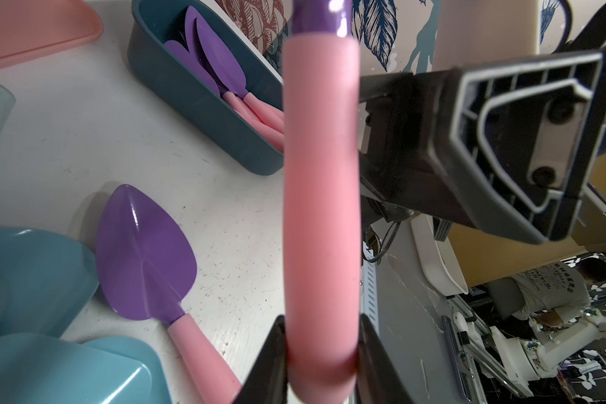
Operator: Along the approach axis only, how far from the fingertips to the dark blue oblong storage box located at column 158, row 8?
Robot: 27.8 cm
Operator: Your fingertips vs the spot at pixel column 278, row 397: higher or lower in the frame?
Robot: higher
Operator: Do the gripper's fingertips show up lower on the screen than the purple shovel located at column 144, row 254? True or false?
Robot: true
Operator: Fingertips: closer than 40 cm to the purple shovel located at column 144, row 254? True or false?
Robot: true
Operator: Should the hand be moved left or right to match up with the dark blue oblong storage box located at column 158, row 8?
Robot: left
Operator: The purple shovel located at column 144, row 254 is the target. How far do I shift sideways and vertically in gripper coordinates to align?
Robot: 14.5 cm left / 3.9 cm down
